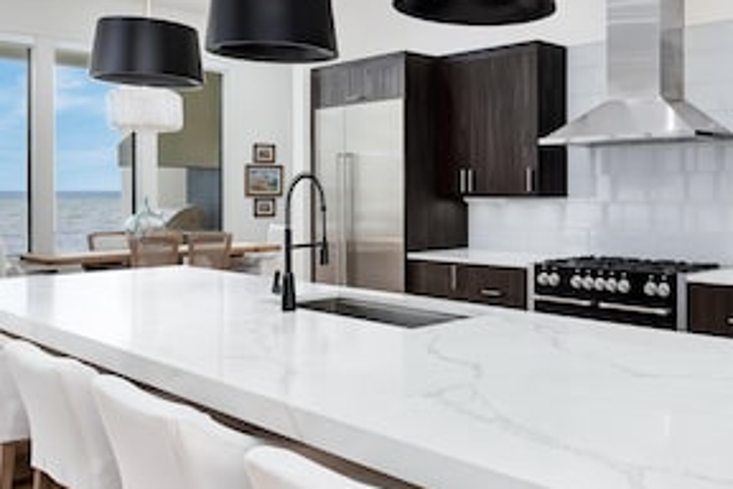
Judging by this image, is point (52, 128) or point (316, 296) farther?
point (52, 128)

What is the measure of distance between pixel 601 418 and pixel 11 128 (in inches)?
309

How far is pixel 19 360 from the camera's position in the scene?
2.39 meters

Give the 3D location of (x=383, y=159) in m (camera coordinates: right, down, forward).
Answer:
(0.14, -0.60, 5.56)

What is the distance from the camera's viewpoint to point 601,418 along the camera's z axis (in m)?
1.45

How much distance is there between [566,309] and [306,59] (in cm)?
205

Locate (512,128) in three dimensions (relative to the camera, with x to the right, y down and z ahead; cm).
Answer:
(95, -74, 497)

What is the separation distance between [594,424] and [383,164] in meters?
4.24

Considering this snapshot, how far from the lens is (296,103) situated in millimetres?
6540

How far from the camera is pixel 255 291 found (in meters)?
3.46

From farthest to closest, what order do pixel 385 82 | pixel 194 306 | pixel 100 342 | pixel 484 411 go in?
pixel 385 82 → pixel 194 306 → pixel 100 342 → pixel 484 411

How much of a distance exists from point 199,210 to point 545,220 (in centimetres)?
503

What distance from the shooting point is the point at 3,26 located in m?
7.93

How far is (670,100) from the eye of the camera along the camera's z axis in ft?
13.7

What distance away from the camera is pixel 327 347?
2.21 metres

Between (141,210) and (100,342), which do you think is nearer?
(100,342)

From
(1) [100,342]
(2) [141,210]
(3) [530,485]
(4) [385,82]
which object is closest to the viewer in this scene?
(3) [530,485]

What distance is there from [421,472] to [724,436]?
20.7 inches

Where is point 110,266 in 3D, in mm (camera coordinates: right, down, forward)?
(-2114, 169, 7177)

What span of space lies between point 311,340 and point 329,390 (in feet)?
1.94

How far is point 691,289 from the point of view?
375cm

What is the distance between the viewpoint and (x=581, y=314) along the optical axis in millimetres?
4209

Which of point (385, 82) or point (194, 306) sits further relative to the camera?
point (385, 82)
